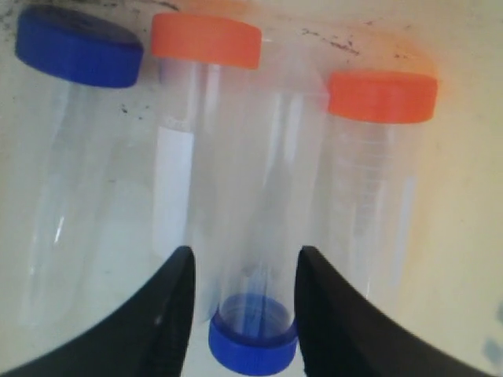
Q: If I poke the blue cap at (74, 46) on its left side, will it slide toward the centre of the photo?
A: yes
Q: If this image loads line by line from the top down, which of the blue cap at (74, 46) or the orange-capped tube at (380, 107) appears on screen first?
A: the blue cap
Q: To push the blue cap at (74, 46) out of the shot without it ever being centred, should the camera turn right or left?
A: right
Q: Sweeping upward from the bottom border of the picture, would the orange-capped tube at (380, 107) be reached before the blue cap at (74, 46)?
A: yes
